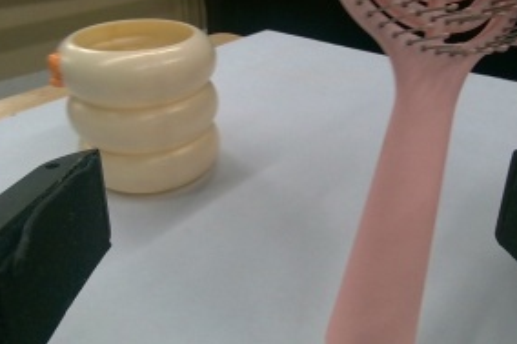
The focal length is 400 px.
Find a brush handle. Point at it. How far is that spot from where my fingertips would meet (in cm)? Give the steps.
Where the fingertips would meet: at (296, 179), depth ≈ 11.2 cm
Brush handle: at (374, 323), depth ≈ 13.1 cm
Forward = object depth - fingertip depth = 13.1 - 11.2 = 1.9 cm
Right of the fingertips ≈ 2.8 cm
Down from the fingertips ≈ 4.9 cm
Distance = √(forward² + right² + down²) = √(1.9² + 2.8² + 4.9²) = 6.0 cm
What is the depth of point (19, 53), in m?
1.39
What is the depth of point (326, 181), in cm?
28.7
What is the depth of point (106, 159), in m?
0.26
